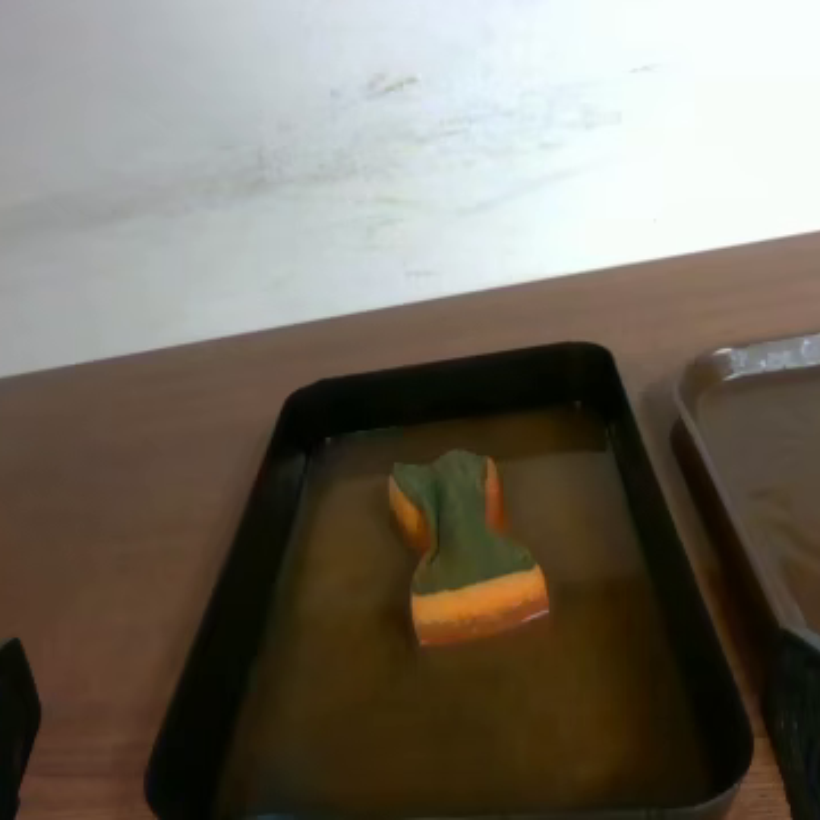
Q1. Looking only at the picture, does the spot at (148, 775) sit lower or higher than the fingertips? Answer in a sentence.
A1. The spot at (148, 775) is lower in the picture.

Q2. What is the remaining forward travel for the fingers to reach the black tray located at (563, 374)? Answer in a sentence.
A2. The black tray located at (563, 374) is 32.1 cm ahead.

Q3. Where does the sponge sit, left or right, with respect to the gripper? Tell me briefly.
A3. Hmm, right.

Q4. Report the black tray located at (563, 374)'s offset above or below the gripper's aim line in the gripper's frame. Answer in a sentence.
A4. In the gripper's frame, the vertical correction needed to align with the black tray located at (563, 374) is 9.6 cm down.

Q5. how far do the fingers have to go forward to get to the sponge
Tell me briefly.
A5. Around 16.4 cm forward.

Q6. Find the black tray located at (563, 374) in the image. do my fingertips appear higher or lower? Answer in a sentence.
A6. The fingertips are lower in the image.

